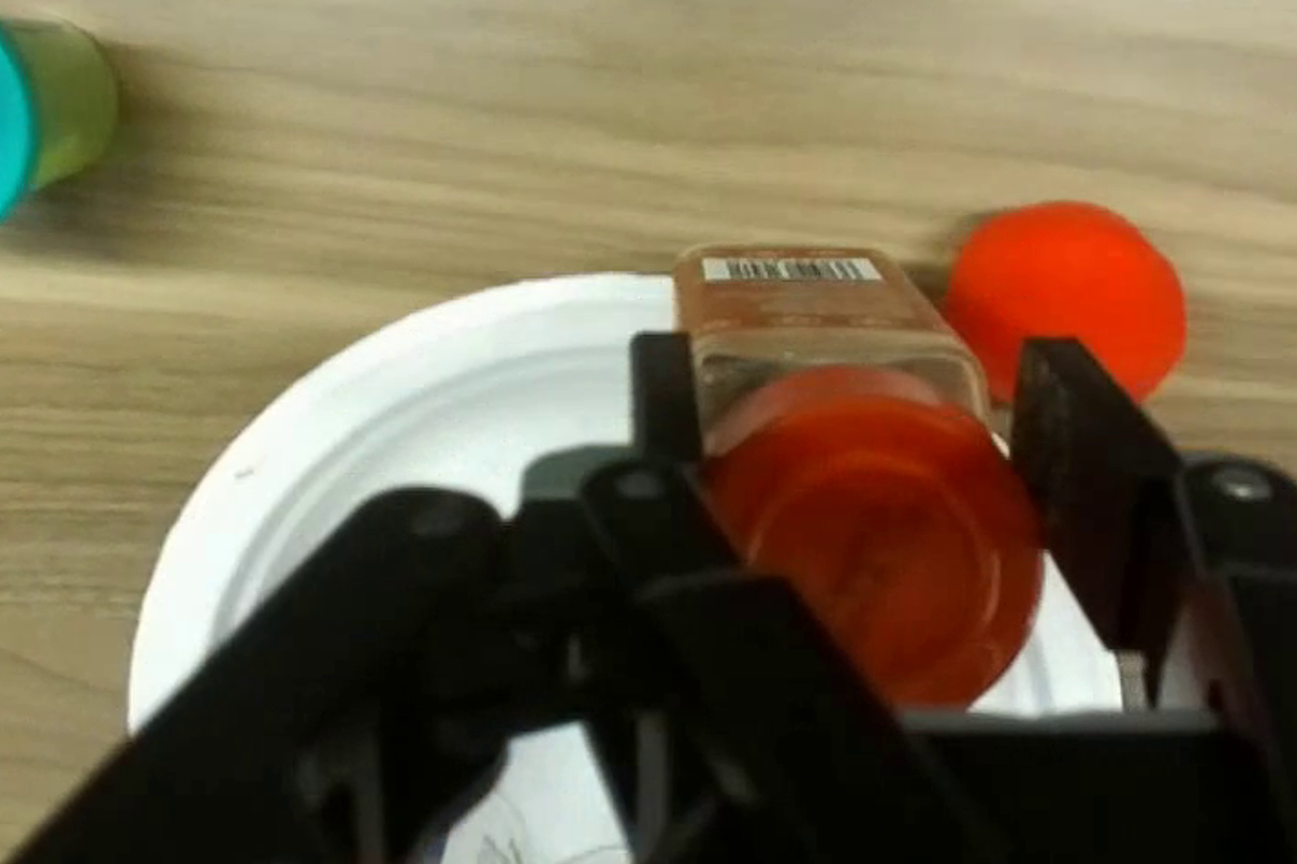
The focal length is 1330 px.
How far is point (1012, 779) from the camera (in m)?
0.091
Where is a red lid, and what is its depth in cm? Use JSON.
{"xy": [868, 493], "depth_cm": 15.4}
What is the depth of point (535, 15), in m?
0.287
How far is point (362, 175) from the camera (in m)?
0.296
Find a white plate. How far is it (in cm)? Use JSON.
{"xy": [479, 384], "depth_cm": 28.9}
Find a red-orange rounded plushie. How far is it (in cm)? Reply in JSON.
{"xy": [1061, 275], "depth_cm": 24.8}
